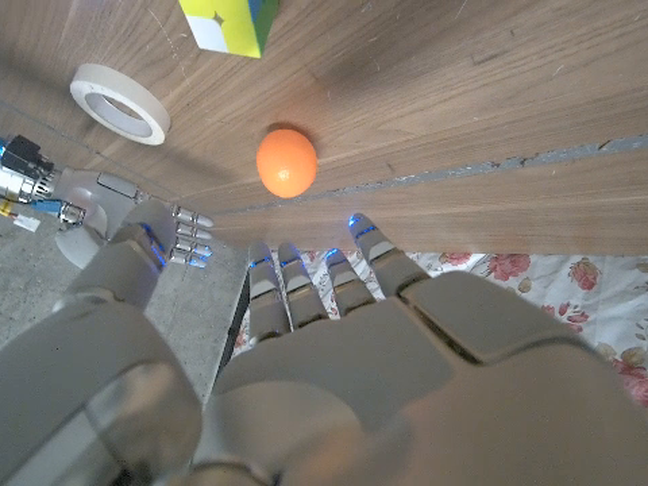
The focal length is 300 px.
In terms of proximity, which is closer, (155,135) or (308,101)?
(308,101)

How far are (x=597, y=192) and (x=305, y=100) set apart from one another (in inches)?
12.76

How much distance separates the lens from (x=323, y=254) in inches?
32.64

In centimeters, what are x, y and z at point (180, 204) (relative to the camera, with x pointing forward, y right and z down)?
(75.3, -37.1, -9.0)

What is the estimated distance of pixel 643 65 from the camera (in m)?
0.220

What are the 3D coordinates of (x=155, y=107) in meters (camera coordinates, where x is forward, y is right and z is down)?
(0.373, -0.215, -0.158)

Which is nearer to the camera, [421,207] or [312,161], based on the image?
[312,161]

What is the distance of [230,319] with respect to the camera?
104.8 centimetres

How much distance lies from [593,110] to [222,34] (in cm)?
29.0

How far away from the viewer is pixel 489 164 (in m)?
0.344

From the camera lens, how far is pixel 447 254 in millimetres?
617

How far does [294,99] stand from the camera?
320 mm

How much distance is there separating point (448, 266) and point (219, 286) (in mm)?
737

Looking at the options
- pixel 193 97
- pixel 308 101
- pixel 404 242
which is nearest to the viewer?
pixel 308 101

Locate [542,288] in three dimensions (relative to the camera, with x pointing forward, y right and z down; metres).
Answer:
(0.496, 0.338, 0.066)

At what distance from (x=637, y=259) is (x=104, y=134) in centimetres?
83.2

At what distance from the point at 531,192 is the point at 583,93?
0.142 m

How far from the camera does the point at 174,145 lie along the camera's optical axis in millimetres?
475

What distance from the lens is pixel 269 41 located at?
262 millimetres

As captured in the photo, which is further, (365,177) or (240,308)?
(240,308)

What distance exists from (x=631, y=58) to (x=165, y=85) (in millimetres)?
413

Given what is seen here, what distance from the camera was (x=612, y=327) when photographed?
0.427 metres

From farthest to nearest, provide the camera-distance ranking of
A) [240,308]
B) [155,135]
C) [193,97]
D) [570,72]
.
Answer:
[240,308] → [155,135] → [193,97] → [570,72]
